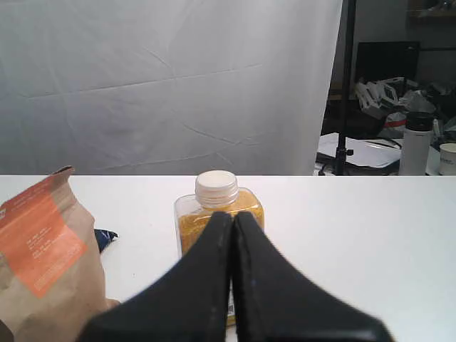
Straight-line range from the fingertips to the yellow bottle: 8.0 in.
